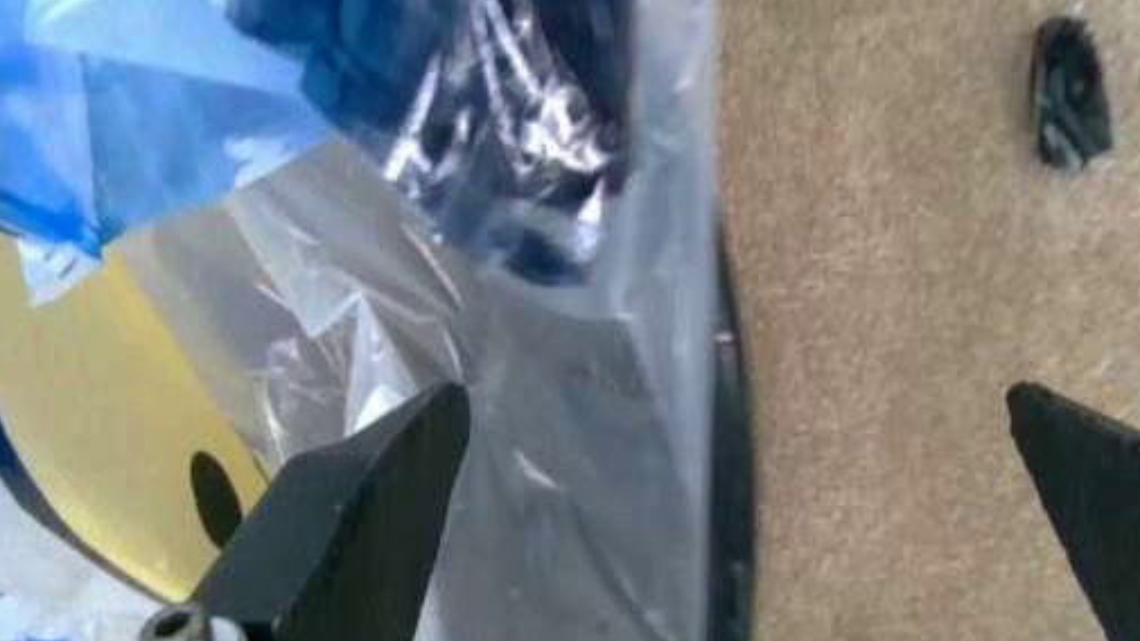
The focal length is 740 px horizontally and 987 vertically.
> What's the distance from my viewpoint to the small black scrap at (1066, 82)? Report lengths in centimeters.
33.6
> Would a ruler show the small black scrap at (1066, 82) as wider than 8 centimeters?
nope
